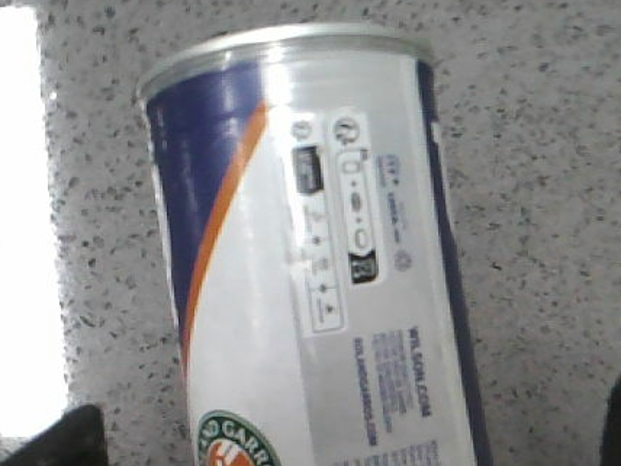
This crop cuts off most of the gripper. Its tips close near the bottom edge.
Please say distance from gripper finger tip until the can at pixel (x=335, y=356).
1.4 in.

